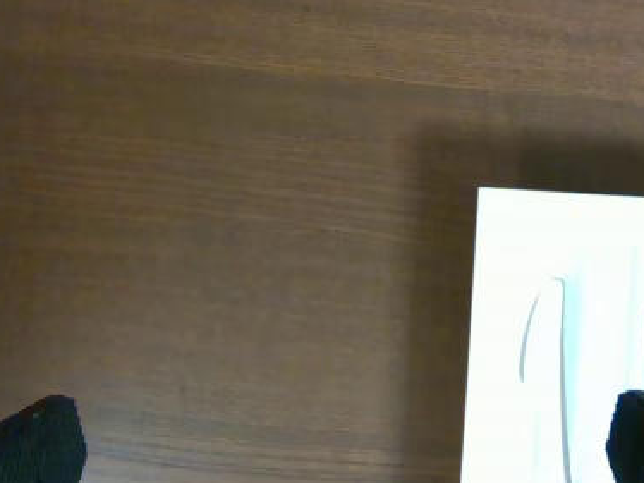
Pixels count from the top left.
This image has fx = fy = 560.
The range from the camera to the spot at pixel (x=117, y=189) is 37.9 cm.
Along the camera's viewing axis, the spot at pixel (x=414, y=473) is 36.5 cm out.
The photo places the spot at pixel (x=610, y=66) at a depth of 34.9 cm.
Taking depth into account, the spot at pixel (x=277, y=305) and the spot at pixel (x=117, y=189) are 13.2 cm apart.
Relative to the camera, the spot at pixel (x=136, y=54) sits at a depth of 37.7 cm.
